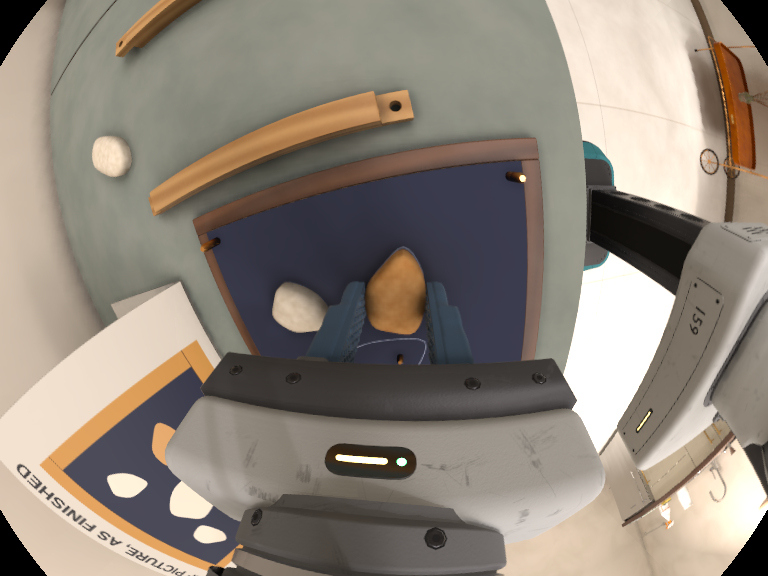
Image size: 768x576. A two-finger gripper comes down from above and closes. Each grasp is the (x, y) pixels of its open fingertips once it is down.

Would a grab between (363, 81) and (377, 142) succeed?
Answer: No

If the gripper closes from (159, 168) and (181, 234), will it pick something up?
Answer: No

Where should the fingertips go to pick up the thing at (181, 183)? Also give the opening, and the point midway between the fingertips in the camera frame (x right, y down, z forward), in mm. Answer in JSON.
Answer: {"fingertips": [[241, 128], [254, 182]], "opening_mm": 41, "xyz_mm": [-91, -89, 147]}

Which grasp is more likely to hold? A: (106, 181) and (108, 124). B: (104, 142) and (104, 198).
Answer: A

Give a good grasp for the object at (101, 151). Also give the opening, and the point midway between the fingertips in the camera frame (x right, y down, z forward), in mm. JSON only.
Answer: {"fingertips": [[111, 181], [118, 125]], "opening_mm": 59, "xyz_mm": [-267, -132, 141]}

